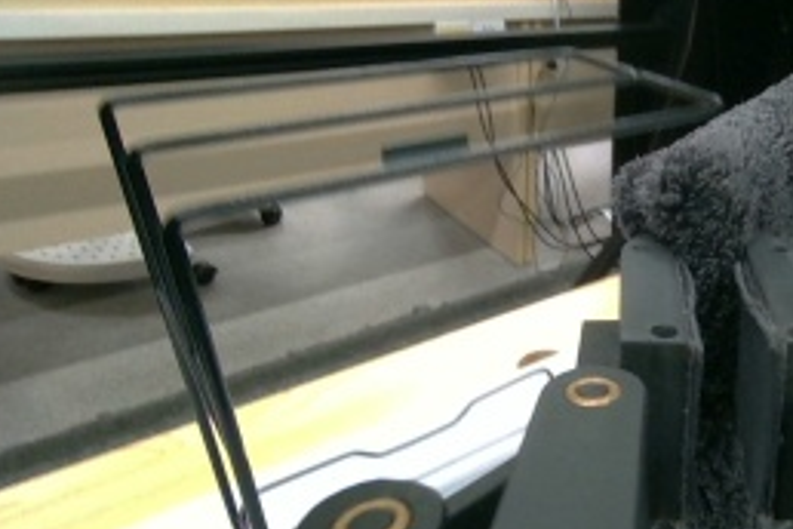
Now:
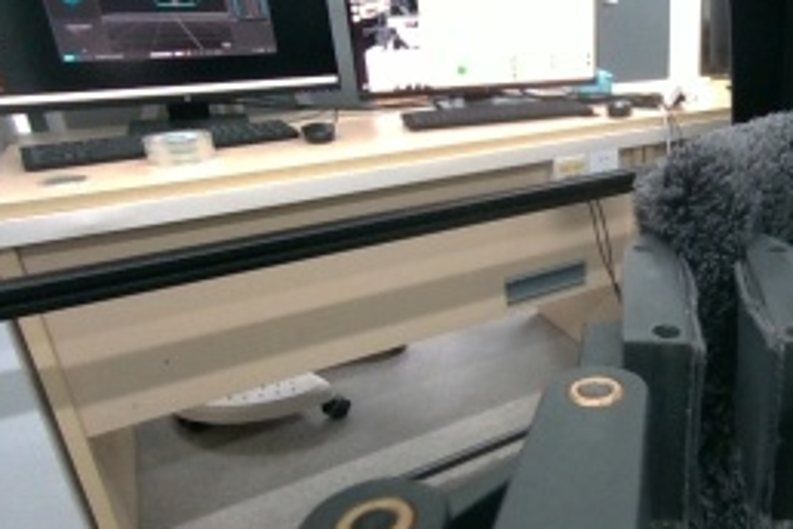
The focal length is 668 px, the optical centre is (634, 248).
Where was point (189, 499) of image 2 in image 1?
[29, 355]
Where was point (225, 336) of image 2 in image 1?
[62, 178]
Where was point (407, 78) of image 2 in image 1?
out of view
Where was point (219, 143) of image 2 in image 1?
out of view
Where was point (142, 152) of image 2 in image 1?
out of view
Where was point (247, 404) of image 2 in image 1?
[97, 263]
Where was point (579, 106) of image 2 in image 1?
out of view
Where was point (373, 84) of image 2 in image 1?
out of view
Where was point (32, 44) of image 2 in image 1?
out of view
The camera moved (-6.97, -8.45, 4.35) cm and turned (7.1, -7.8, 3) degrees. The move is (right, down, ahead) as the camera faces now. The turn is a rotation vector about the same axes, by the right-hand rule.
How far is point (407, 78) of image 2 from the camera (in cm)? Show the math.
In image 1: out of view, so can't triangulate
Estimated depth ≈ 156.4 cm
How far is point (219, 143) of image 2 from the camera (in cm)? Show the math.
In image 1: out of view, so can't triangulate
Estimated depth ≈ 125.6 cm
